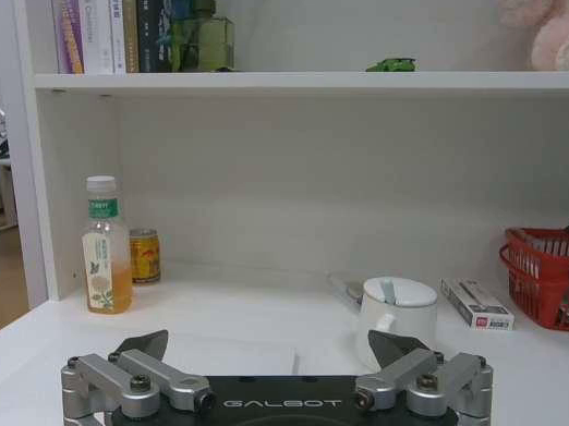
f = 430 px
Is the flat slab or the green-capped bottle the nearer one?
The flat slab.
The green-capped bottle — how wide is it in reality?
6.8 centimeters.
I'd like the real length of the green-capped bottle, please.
20.6 centimeters.
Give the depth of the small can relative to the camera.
74.3 centimeters.
